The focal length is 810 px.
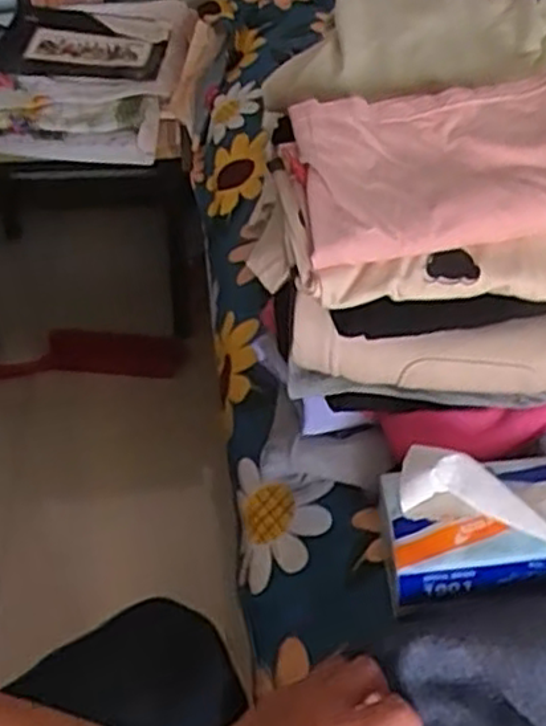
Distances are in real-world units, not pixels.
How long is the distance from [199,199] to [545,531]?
28.92 inches

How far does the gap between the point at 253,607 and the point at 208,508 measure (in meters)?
0.970

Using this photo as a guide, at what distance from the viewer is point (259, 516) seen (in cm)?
73.0

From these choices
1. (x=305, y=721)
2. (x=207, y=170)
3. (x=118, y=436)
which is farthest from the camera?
(x=118, y=436)

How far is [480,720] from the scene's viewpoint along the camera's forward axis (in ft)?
1.814

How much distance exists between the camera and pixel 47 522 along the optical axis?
1.643 meters

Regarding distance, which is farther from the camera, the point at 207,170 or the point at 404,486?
the point at 207,170

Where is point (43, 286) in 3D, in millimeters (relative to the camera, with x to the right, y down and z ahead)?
(-531, -181, 1934)

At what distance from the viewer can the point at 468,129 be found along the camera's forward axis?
632mm

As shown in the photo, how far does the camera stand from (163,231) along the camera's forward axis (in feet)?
6.093

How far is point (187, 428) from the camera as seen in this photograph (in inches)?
62.06

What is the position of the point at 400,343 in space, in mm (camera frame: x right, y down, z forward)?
(96, -15, 610)

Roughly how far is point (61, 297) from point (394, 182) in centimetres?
144.7

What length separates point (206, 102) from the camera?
4.120ft

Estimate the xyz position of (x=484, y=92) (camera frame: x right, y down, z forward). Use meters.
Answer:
(0.176, -0.225, 0.647)

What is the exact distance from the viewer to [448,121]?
2.091 feet

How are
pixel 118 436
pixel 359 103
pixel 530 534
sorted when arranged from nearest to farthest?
pixel 530 534
pixel 359 103
pixel 118 436

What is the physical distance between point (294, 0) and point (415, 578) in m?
1.102

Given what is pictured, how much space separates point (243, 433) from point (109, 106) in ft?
2.269

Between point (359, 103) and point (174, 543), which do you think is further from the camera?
point (174, 543)

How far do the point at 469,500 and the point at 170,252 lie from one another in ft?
4.553

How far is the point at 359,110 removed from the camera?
0.635 metres
